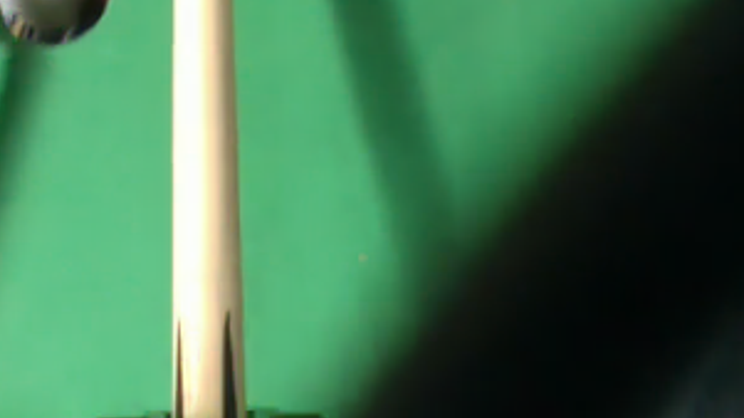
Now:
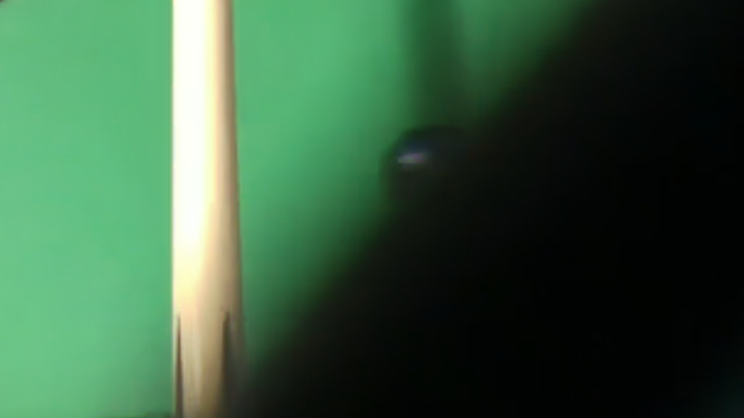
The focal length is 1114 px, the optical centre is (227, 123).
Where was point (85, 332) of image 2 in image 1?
hidden
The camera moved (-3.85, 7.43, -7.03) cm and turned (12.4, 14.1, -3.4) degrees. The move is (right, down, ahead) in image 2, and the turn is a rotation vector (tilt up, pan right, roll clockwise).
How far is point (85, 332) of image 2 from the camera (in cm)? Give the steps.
Same point in image 1: hidden, so can't triangulate
Estimated depth ≈ 36.2 cm
